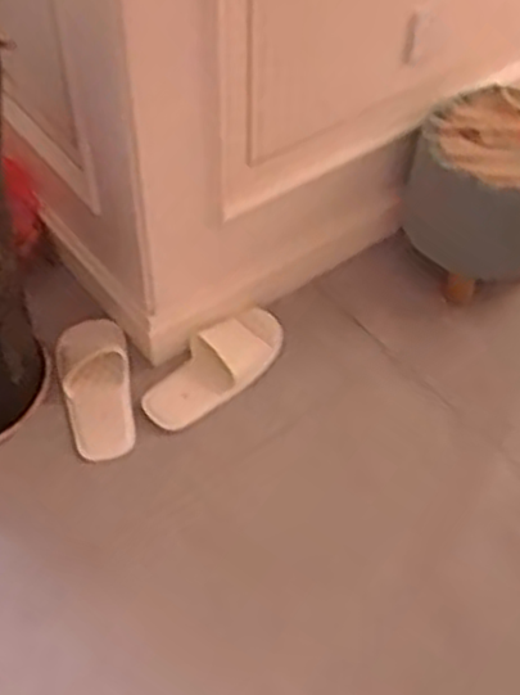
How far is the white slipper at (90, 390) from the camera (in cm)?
141.4
